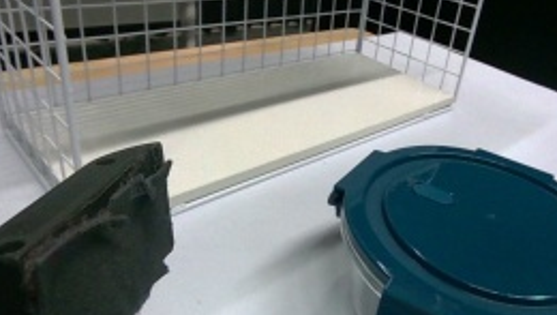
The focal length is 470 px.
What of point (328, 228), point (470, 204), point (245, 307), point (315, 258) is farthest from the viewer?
point (328, 228)

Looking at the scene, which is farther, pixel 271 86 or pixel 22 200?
pixel 271 86

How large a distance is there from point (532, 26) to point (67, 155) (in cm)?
83.5

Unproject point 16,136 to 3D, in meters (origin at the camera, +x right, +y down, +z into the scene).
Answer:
(-0.192, -0.016, 0.376)

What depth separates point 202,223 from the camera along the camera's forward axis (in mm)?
313

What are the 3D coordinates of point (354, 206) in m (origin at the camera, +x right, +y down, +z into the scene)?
(0.038, 0.024, 0.229)

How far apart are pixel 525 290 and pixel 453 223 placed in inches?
1.80

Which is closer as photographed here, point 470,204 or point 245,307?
point 470,204

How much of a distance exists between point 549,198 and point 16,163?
1.141 ft

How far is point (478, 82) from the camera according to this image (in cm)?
59.7

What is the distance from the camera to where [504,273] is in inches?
7.58

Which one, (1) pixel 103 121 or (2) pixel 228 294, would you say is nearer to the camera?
(2) pixel 228 294

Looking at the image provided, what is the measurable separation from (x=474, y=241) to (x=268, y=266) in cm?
12.5

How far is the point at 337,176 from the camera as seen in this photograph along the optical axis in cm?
37.2

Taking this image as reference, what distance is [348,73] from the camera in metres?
0.531

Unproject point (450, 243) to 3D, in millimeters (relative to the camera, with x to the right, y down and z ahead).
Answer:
(80, 40, 206)

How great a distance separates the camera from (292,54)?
594 millimetres

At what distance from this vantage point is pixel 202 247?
29.5cm

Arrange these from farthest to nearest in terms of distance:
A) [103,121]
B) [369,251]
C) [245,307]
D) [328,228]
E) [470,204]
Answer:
[103,121] > [328,228] > [245,307] > [470,204] > [369,251]

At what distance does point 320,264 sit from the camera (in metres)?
0.287

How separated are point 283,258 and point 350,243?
8.5 centimetres

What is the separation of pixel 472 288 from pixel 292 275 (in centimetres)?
11.8

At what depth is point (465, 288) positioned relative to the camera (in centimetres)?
18.7
